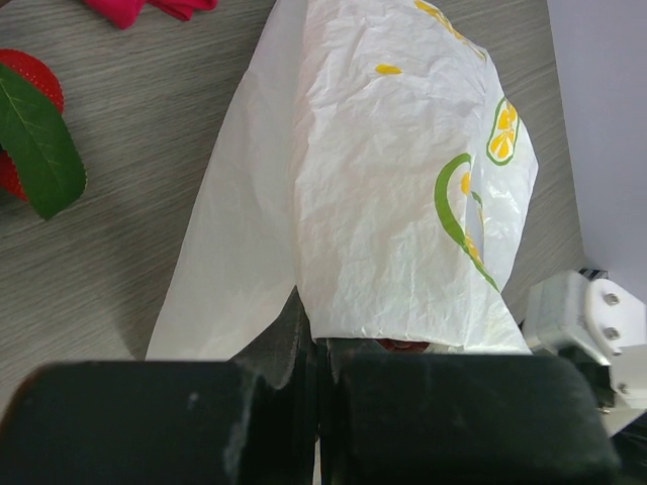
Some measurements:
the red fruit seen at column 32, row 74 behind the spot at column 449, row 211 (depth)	2.4 inches
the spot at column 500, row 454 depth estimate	1.2 inches
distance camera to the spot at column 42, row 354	9.0 inches
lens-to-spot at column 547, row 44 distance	19.4 inches
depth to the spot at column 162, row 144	10.1 inches
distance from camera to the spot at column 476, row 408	1.2 inches
